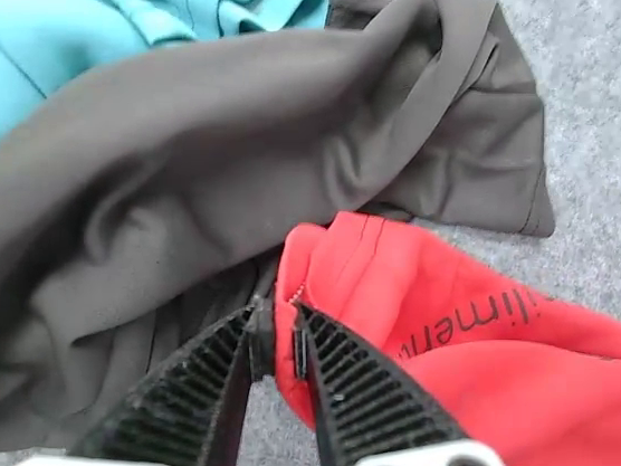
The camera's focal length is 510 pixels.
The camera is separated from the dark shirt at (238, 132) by 0.160 meters.
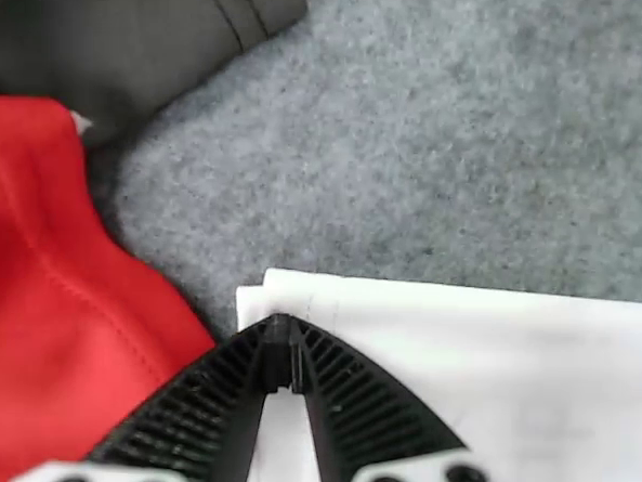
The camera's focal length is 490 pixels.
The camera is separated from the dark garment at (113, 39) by 0.102 meters.
